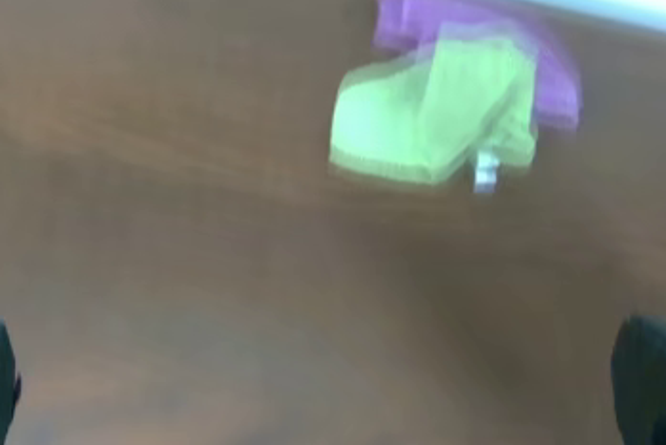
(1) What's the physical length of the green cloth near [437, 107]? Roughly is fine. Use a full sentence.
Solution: The estimate for the length of the green cloth near [437, 107] is 190mm.
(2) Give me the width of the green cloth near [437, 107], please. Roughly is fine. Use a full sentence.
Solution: Side to side, the width of the green cloth near [437, 107] is about 120mm.
